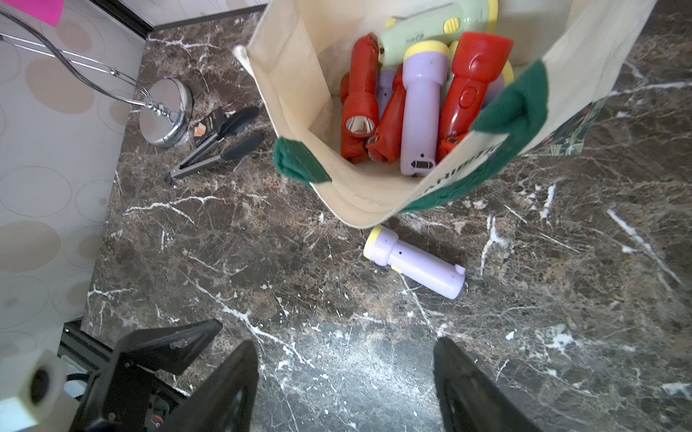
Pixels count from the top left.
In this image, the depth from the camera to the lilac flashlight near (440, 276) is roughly 282 mm.
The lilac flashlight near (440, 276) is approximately 34 mm in width.
